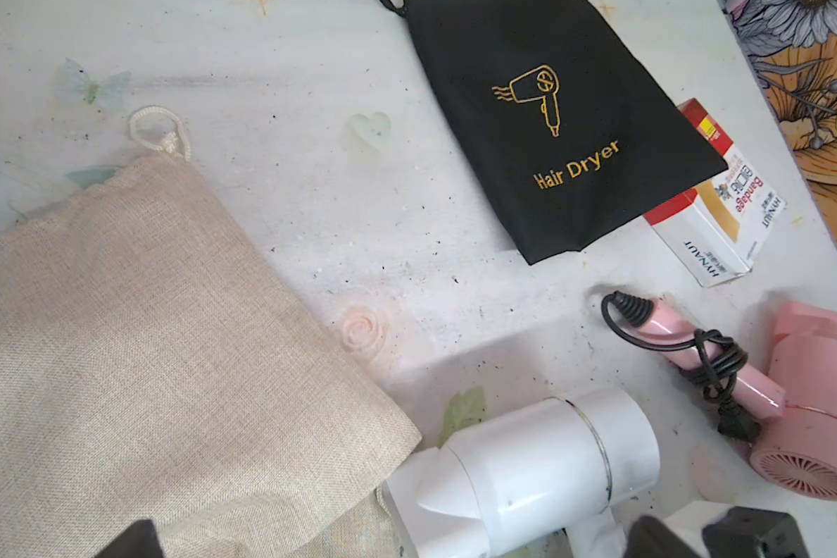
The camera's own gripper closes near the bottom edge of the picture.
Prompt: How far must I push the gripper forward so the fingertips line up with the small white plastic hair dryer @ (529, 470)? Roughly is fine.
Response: 0.14 m

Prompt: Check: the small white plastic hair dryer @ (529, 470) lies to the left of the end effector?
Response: No

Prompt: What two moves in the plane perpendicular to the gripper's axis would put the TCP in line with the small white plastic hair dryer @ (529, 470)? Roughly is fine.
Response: 0.08 m right and 0.13 m down

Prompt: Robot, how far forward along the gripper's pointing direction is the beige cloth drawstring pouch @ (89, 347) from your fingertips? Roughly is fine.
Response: 0.17 m

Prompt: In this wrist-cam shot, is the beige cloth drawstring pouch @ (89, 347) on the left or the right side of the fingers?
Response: Left

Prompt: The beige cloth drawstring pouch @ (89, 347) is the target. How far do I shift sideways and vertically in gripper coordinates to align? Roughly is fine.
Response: 0.18 m left and 0.07 m down

